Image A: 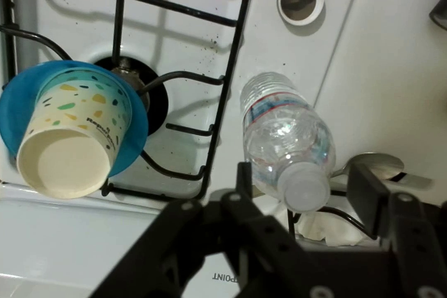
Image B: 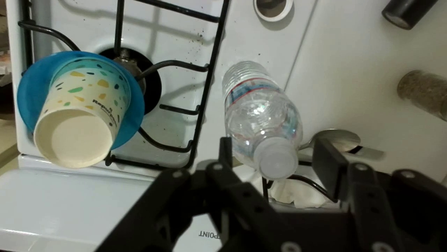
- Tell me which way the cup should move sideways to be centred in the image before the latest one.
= right
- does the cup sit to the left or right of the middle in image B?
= left
